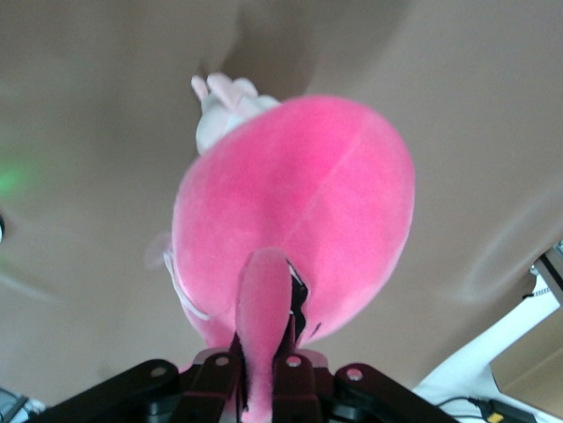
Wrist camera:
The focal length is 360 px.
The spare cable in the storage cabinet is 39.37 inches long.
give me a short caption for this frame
Pink plush toy at the gripper
Depth estimate for the pink toy @ column 296, row 228, please. Reply in plain English.
Roughly 19.2 cm from the viewpoint.
what is distance of the spot at column 222, row 194 to the camera
Reply in plain English.
20.9 cm or so.
How far is the pink toy @ column 296, row 228 from the spot at column 285, row 407? Reply in plain English.
My estimate is 11.1 cm.
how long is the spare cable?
39.37 inches
Checking: how far is the spot at column 170, row 153 from the spot at column 250, row 338? Reply in plain English.
Straight line: 53.1 cm.
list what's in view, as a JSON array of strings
["pink and white plush toy", "black gripper fingers", "beige surface", "white curved structure", "black cable"]
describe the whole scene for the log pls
A round, bright pink plush toy with a white part on top fills the middle of the view, right at the black gripper fingers along the bottom edge. Behind it is a plain beige surface with soft shadows and a faint green glow at the left. A white curved structure and a black cable show at the lower right.
